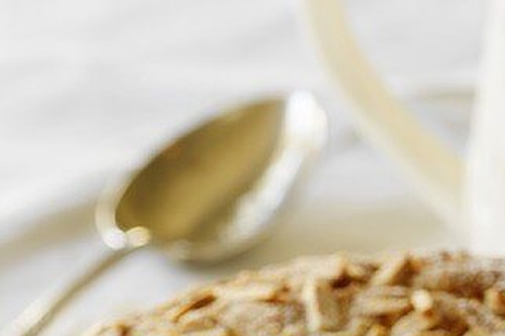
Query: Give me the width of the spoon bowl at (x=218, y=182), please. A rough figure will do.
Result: It's about 36 millimetres across.
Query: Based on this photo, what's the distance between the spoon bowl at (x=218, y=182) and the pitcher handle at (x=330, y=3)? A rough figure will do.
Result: I get 90 millimetres.
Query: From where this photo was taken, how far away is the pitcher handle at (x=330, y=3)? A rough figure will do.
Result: It's about 709 millimetres away.
